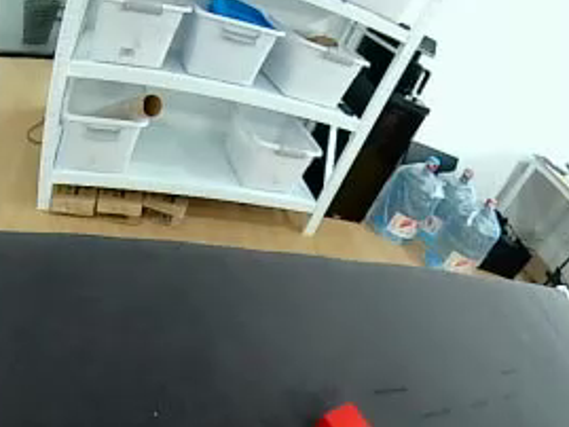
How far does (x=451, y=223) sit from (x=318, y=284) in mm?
1844

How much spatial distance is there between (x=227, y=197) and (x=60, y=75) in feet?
2.609

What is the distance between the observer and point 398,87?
1.934m

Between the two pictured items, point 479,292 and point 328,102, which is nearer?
point 479,292

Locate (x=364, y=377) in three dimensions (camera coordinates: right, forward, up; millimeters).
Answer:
(75, 385, -149)

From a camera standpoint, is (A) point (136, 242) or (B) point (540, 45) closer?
(A) point (136, 242)

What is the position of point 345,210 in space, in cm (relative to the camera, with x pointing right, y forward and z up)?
(29.6, 216.5, 1.9)

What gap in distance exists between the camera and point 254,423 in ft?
0.988

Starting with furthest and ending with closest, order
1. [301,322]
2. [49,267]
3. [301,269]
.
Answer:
[301,269], [301,322], [49,267]

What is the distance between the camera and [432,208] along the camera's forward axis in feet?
7.113

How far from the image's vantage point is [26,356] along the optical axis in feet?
0.887

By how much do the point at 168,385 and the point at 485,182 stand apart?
3.006 m

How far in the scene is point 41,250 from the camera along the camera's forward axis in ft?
1.175

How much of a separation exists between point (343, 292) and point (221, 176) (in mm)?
1344

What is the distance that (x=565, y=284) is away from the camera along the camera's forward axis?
2.096 meters

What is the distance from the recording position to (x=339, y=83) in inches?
63.05

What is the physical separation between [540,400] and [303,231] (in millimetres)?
1570

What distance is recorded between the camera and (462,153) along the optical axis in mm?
2715

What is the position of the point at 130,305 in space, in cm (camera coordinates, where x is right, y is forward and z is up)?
(-12.9, 34.9, -7.2)

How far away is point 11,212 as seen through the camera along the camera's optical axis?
1448mm

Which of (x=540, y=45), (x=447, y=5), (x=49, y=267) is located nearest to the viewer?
(x=49, y=267)

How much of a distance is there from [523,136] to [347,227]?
5.075ft

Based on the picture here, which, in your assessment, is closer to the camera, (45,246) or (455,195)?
(45,246)
